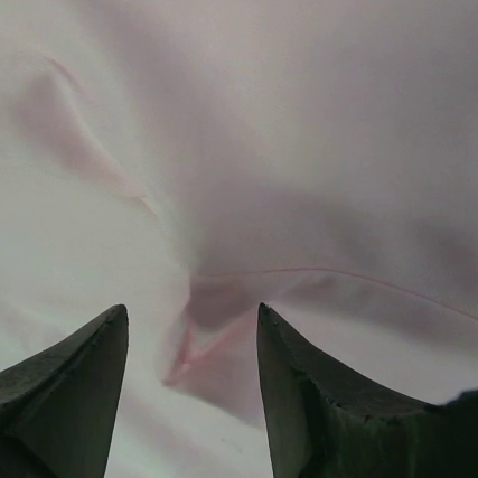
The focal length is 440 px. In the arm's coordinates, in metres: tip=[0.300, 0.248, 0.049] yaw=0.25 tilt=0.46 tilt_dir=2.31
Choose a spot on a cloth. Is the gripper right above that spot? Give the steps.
Cloth: pixel (333, 158)
Spot straight below the gripper: (212, 272)
Offset right in the image ≈ 0.041 m
Offset up in the image ≈ 0.048 m
Image right, in the arm's axes = (cos(yaw), sin(yaw)) = (cos(0.25), sin(0.25)) = (0.969, 0.247)
Image up, in the arm's axes = (-sin(yaw), cos(yaw)) = (-0.247, 0.969)
Move = offset right × image right + offset up × image up = 0.041 × (0.969, 0.247) + 0.048 × (-0.247, 0.969) = (0.028, 0.057) m
Goal = tip + move = (0.300, 0.248) + (0.028, 0.057) = (0.328, 0.305) m
Distance to move = √(0.028² + 0.057²) = 0.064 m
Lined up (within 0.02 m)? 0.064 ≥ 0.02, so no
